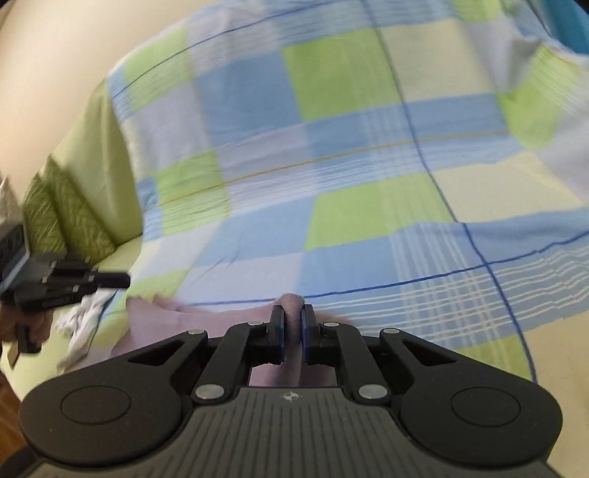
quick check: the spot at pixel (187, 204) or the white cloth @ (83, 323) closer to cam? The white cloth @ (83, 323)
quick check: the spot at pixel (508, 149) or the spot at pixel (354, 79) closer to cam? The spot at pixel (508, 149)
quick check: the spot at pixel (106, 395) or the spot at pixel (349, 187) closer to cam? The spot at pixel (106, 395)
How far from the camera would you say the spot at pixel (445, 64) is in centimeters? 33.0 centimetres
What depth would a depth sensor at the camera report for the spot at pixel (368, 211) in centimeters? 33.3 centimetres
Not the pixel distance, the real one: how far is the white cloth @ (83, 323) from the spot at pixel (106, 395) in centimeters? 49.5 centimetres
